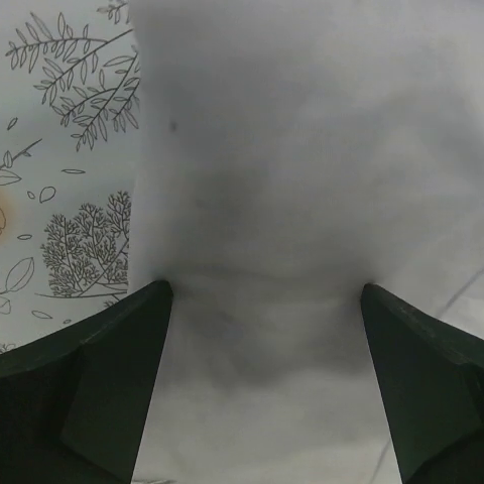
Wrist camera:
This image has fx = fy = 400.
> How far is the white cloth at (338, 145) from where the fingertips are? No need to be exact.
6 cm.
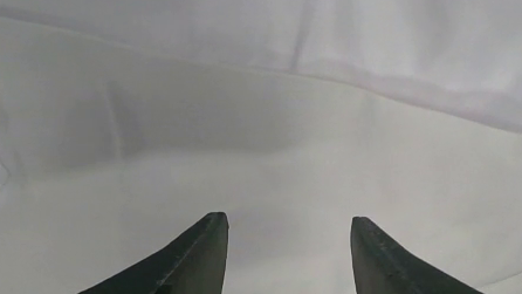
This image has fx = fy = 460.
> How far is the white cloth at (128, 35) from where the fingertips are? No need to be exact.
9 cm.
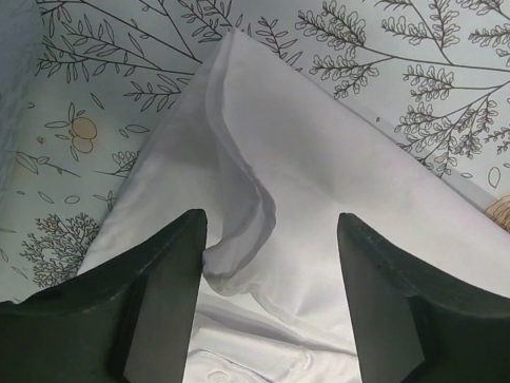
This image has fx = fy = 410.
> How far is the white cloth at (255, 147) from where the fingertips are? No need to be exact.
3 cm.
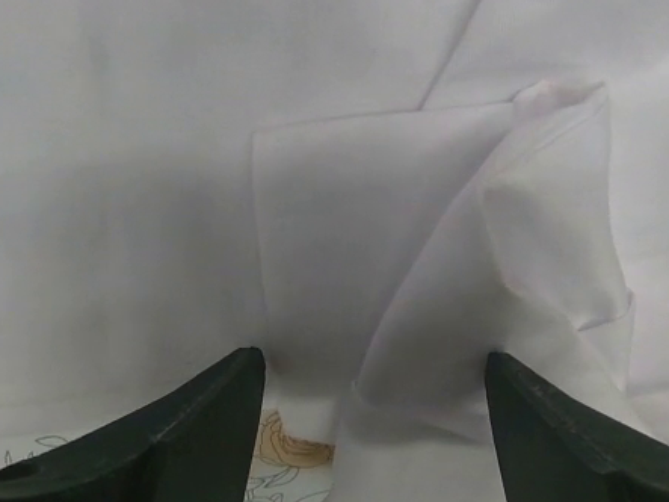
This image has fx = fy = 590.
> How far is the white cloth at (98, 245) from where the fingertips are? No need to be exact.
7 cm.
